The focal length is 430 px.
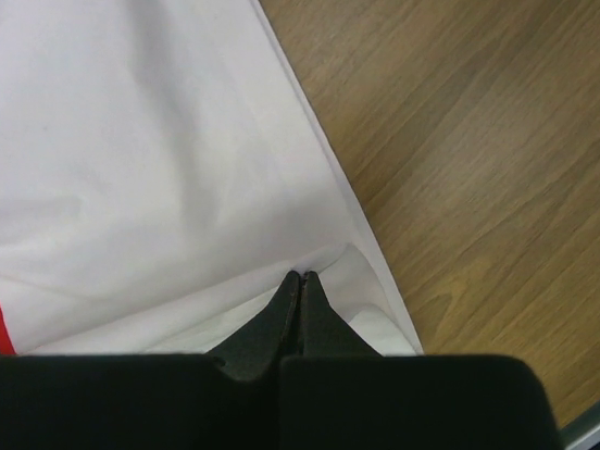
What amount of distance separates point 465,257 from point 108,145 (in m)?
0.199

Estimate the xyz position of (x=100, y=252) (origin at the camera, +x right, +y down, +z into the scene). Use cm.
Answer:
(-11.1, 1.5, 24.3)

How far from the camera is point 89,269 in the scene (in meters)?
0.246

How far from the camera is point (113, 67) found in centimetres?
21.5

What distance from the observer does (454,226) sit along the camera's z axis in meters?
0.223

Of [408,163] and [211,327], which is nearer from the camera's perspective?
[408,163]

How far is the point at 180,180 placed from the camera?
0.747ft

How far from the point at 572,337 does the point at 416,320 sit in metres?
0.090

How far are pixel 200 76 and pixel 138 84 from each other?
32 millimetres

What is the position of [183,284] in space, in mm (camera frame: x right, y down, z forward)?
(-66, 33, 244)

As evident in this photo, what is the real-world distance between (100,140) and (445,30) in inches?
7.12

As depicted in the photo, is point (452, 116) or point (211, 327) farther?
point (211, 327)

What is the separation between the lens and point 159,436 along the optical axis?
0.103 feet

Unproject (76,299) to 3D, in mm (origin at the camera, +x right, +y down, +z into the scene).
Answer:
(-130, 43, 252)

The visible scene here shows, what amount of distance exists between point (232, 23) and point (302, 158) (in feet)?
0.237

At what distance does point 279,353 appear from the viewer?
0.271ft

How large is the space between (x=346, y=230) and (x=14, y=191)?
0.594 feet

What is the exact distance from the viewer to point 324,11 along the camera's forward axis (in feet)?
0.659

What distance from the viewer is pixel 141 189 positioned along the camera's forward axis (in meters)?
0.231

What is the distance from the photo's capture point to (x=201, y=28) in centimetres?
20.6
